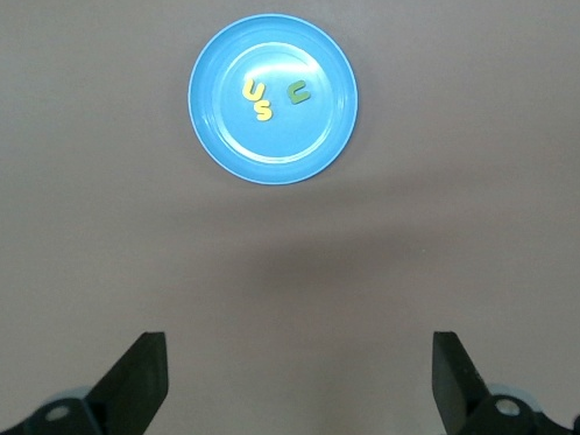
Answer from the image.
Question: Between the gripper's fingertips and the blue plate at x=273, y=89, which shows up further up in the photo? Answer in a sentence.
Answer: In the photo, the blue plate at x=273, y=89 appears further up.

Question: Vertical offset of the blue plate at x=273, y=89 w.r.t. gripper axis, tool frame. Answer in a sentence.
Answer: Shift 0.126 m up to line up.

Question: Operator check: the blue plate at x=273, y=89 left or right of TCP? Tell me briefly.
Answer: Going by the photo, left.

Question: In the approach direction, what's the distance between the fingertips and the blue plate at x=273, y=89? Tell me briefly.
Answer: Around 0.388 m to go.

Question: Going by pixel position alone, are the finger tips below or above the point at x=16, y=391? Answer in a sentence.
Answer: The finger tips appear above the point at x=16, y=391 in the picture.

